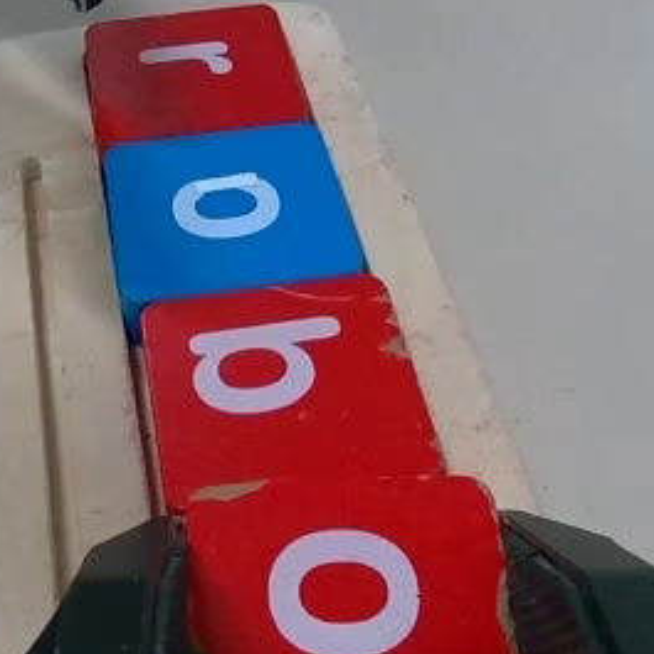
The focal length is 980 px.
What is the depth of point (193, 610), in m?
0.092
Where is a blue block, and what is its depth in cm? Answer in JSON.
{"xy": [235, 211], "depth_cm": 12.8}
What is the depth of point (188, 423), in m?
0.106
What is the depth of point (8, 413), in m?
0.118
